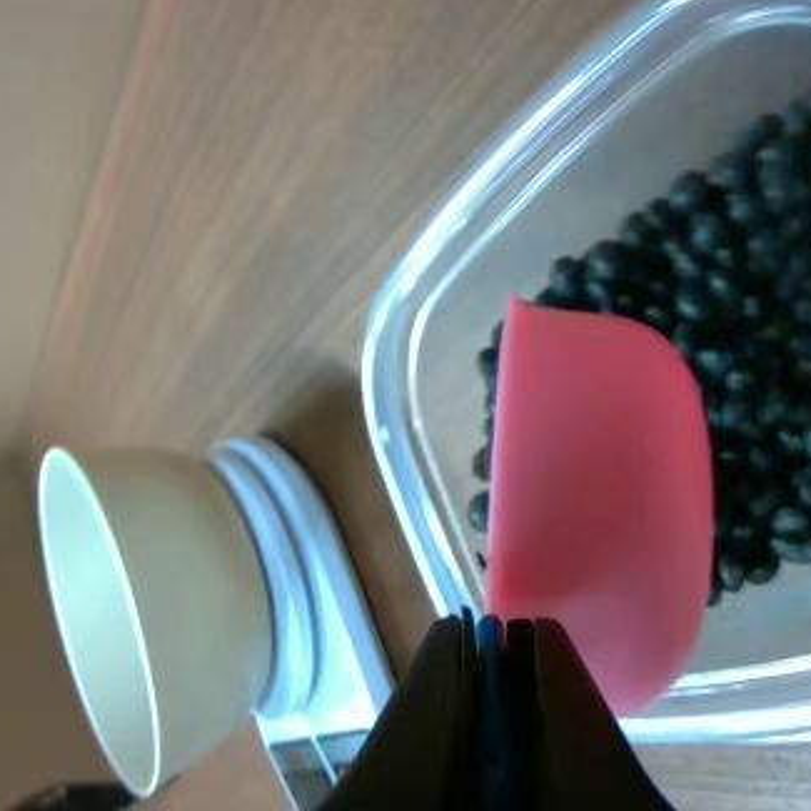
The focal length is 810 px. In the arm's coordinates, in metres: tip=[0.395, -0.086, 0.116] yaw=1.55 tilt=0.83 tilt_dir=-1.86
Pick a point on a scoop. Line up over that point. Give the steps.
Scoop: at (645, 515)
Spot straight below the gripper: (677, 560)
Gap right in the image ~ -0.005 m
Gap up in the image ~ 0.006 m
Image right, in the arm's axes = (cos(yaw), sin(yaw)) = (cos(1.55), sin(1.55)) = (0.021, 1.000)
Image up, in the arm's axes = (-sin(yaw), cos(yaw)) = (-1.000, 0.021)
Move = gap right * image right + gap up * image up = -0.005 * (0.021, 1.000) + 0.006 * (-1.000, 0.021) = (-0.006, -0.005) m
Target = tip + move = (0.395, -0.086) + (-0.006, -0.005) = (0.389, -0.091) m
Distance to move = sqrt((-0.006)**2 + (-0.005)**2) = 0.008 m
Lined up to begin with (within 0.02 m)? 0.008 < 0.02, so yes
